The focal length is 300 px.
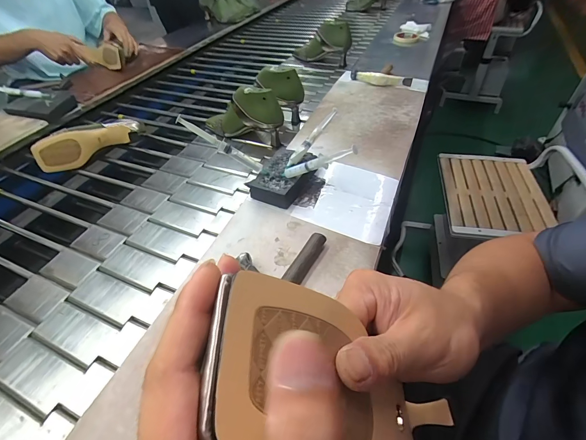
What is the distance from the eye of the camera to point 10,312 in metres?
0.48

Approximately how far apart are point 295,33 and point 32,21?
1139 millimetres

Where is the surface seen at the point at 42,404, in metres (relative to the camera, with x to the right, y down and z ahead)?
(-0.319, 0.235, 0.385)

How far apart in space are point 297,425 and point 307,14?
2.23 meters

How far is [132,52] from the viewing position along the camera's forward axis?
3.781 feet

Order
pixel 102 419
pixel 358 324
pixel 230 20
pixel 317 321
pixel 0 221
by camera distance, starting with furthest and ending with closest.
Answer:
pixel 230 20 > pixel 0 221 > pixel 102 419 > pixel 358 324 > pixel 317 321

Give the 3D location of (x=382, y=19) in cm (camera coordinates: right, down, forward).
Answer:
(48.6, -108.7, 164.2)

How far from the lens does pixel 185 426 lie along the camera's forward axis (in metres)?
0.10

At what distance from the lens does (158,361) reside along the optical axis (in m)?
0.11

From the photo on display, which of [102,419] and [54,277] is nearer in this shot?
[102,419]

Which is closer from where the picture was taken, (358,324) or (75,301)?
(358,324)

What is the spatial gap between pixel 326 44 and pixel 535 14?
1810 mm

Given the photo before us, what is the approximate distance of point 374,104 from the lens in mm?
772

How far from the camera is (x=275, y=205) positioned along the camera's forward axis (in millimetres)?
532

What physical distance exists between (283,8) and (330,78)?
3.971 feet

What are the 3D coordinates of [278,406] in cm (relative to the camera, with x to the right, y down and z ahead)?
(-0.5, 5.7, 9.3)

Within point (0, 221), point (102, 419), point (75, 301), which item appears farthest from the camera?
point (0, 221)

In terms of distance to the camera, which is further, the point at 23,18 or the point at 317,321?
the point at 23,18

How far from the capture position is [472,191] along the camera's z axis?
3.073 feet

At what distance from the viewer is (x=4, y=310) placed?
483 mm

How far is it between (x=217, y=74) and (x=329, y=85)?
466 millimetres

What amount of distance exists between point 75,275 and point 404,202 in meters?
1.91

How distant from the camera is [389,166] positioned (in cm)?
60.1
